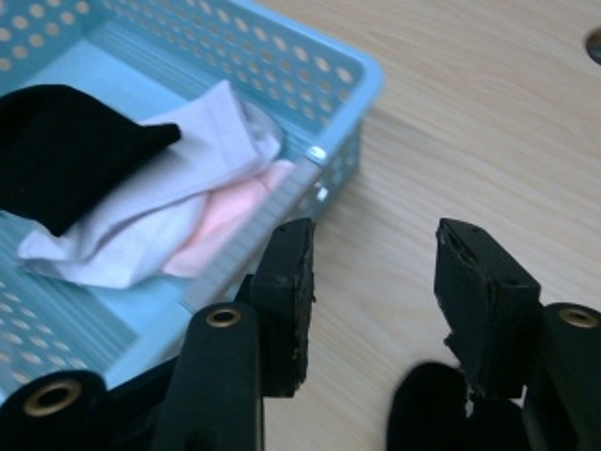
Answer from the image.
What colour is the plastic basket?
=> Light blue
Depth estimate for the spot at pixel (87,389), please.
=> 6.0 cm
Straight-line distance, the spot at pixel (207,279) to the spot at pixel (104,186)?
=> 11.8 cm
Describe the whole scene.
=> A light blue plastic basket with round holes sits on a pale wood-grain surface, holding black, white and pink fabric items. Two black gripper jaws reach in from the bottom of the view, spread apart, with a dark item partly visible near the right jaw.
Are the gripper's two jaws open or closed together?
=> Open
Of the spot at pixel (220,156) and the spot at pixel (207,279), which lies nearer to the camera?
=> the spot at pixel (207,279)
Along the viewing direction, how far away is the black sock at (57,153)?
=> 26.9 cm
